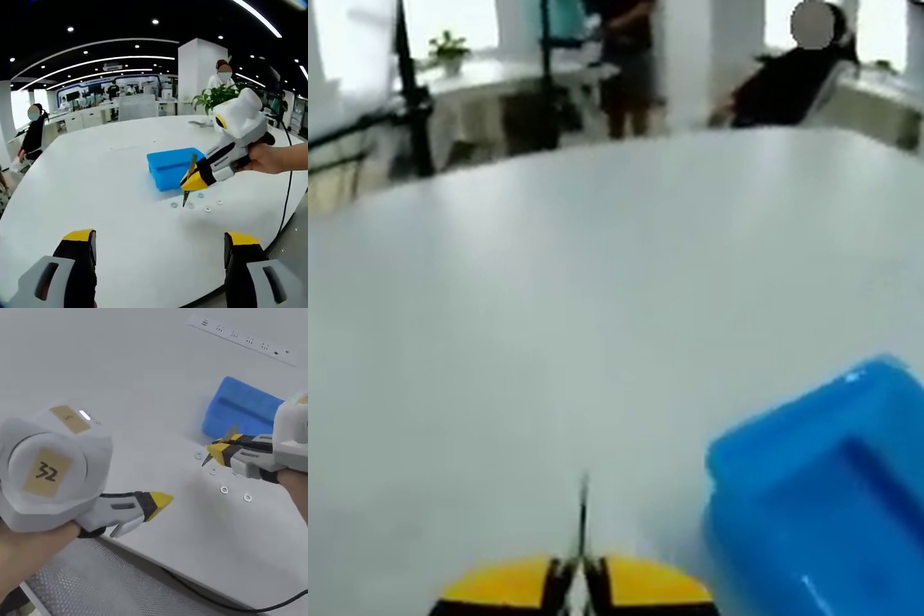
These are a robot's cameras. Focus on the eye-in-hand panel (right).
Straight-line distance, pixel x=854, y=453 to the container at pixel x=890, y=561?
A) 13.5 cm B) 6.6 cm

B

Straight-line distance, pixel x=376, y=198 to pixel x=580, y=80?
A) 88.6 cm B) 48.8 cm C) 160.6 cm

C

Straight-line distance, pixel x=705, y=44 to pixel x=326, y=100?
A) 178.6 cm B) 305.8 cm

B

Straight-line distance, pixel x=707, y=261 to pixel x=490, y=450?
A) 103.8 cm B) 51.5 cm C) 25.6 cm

C

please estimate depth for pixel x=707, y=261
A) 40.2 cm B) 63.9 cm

A

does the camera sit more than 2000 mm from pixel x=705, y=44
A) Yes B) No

A

